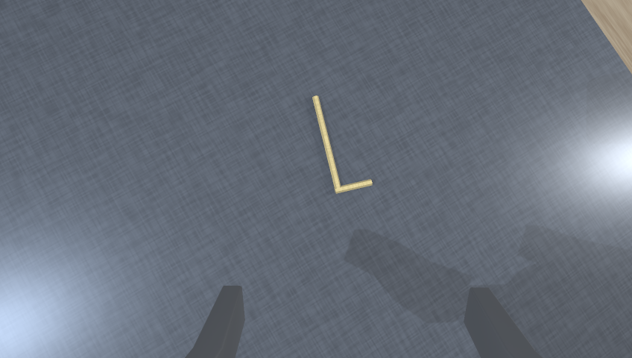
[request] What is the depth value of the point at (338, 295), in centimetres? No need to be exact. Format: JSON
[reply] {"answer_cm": 21}
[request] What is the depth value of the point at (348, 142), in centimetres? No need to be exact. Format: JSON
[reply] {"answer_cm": 22}
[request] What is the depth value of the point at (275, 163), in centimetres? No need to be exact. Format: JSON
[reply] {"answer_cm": 22}
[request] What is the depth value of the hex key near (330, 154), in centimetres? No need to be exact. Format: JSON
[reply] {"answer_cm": 22}
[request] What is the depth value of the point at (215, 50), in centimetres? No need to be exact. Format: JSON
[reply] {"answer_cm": 22}
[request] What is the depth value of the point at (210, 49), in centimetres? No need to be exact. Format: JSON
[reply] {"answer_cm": 22}
